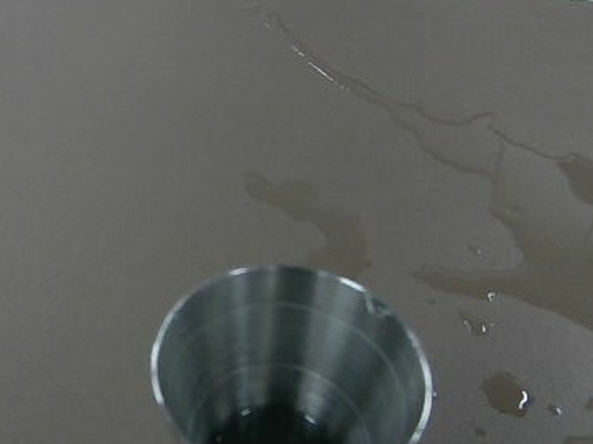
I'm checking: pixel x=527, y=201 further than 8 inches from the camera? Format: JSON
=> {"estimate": true}
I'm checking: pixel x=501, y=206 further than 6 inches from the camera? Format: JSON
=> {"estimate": true}
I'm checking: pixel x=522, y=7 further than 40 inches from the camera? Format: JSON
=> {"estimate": false}
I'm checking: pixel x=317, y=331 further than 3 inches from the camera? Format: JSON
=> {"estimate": true}
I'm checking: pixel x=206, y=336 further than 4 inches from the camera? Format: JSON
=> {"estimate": true}
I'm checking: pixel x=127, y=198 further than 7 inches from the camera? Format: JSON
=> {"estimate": true}
